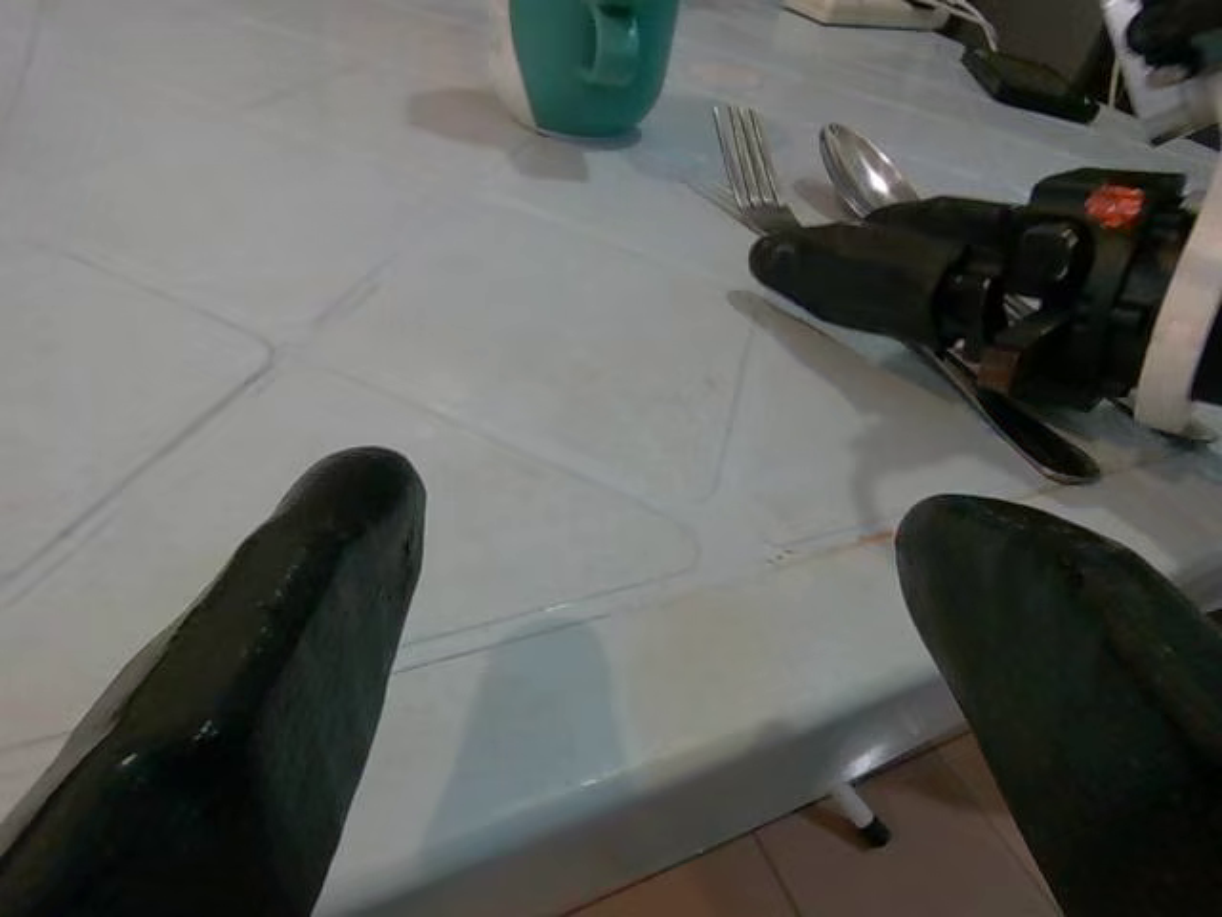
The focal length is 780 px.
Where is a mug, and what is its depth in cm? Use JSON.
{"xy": [579, 65], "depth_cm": 30.4}
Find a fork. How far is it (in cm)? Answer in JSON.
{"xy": [760, 209], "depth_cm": 30.9}
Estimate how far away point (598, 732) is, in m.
0.13
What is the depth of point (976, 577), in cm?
9.4
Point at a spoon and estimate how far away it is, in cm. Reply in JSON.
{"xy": [867, 180], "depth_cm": 31.9}
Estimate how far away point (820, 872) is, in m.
0.86
